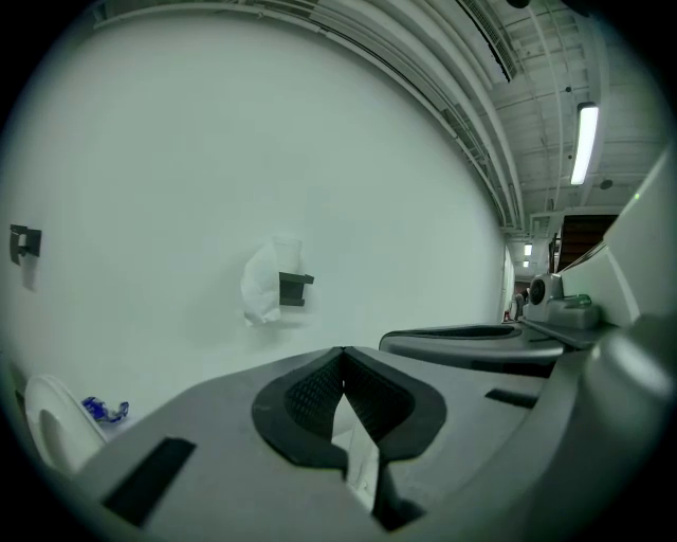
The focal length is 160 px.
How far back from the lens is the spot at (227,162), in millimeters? 364 mm, roughly.
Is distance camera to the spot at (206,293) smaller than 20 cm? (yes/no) No.
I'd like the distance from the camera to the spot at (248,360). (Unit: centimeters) Close to 43.0 cm.
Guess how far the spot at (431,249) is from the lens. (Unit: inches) I'd say 34.2 in.
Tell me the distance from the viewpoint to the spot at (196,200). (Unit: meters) Depth: 0.334 m.
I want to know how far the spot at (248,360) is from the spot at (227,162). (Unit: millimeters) That's roughly 614 mm.
